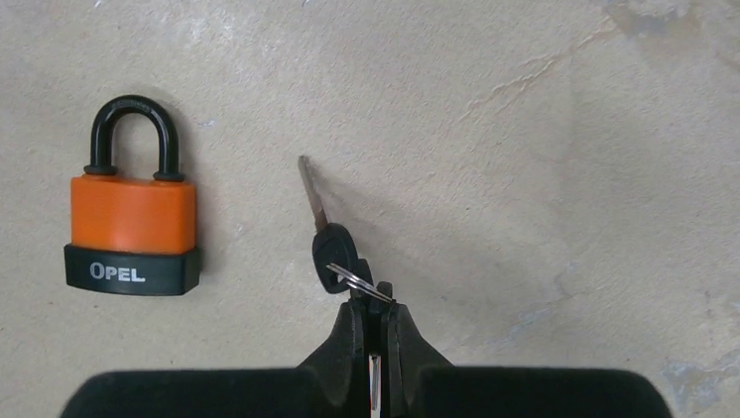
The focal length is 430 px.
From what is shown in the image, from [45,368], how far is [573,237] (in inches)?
9.44

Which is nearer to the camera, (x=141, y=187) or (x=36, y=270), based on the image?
(x=141, y=187)

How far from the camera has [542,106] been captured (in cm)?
15.9

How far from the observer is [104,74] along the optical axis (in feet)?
0.55

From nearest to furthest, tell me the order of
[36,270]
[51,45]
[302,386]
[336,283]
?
[302,386]
[336,283]
[51,45]
[36,270]

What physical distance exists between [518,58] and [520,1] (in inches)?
0.76

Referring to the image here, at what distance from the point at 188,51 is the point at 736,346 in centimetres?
25.2

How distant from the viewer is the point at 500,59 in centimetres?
15.7

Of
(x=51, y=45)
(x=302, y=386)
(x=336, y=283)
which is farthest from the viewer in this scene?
(x=51, y=45)

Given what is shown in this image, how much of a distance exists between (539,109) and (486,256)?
6.0 cm

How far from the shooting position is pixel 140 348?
0.627 feet

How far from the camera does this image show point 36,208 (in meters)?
0.18

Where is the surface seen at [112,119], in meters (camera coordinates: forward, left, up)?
(0.161, 0.094, 0.033)

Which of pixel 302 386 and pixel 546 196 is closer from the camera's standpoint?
pixel 302 386

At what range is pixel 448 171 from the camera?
16.7 centimetres

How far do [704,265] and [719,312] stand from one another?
23 millimetres

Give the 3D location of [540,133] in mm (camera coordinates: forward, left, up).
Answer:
(161, -64, 29)

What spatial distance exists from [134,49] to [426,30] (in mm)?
108

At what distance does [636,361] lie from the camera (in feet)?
0.58

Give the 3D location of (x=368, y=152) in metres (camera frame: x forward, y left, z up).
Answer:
(0.167, 0.000, 0.022)

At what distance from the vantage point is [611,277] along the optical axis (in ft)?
0.56

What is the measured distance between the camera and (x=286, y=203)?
0.17 meters

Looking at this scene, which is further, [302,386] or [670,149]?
[670,149]
